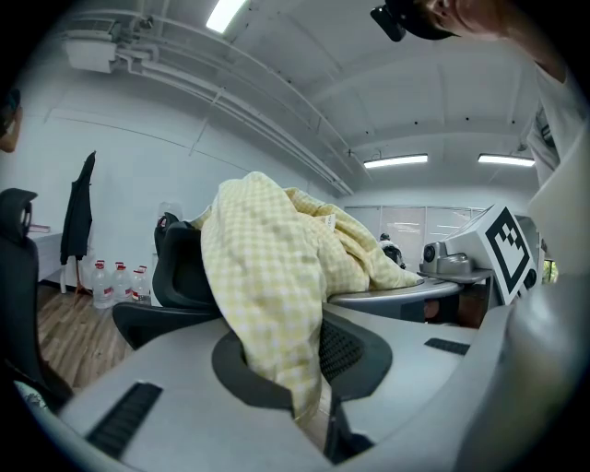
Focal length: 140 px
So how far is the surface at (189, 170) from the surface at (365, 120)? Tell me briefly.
approx 3.16 meters
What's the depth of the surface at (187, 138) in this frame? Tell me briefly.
1.37 meters from the camera.
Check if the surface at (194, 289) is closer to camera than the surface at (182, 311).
no
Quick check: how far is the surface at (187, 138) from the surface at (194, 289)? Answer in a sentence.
It's about 2.20 meters.
